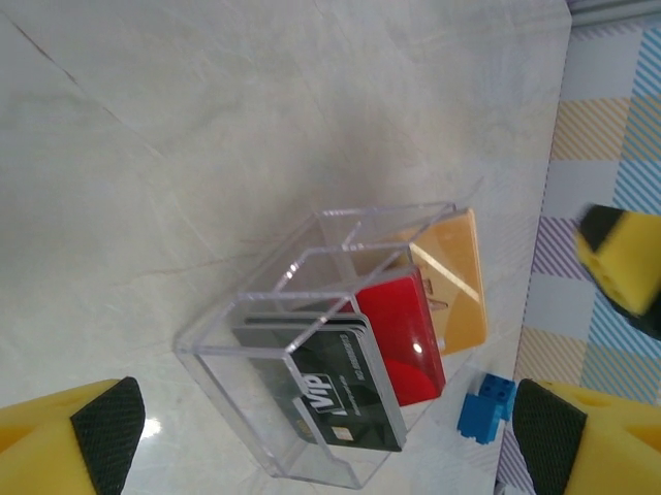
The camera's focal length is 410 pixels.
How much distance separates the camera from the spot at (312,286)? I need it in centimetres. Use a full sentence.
The depth of the spot at (312,286) is 21.3 centimetres.
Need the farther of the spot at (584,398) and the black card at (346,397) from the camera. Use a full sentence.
In this photo, of the spot at (584,398) and the black card at (346,397), the more distant one is the black card at (346,397).
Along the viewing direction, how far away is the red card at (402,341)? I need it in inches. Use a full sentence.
From the viewpoint of this photo, the red card at (402,341) is 7.3 inches away.
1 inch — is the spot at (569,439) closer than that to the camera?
no
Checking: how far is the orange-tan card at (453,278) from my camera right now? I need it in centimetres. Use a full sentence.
In this image, the depth of the orange-tan card at (453,278) is roughly 19.3 centimetres.
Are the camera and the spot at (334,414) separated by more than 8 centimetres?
yes
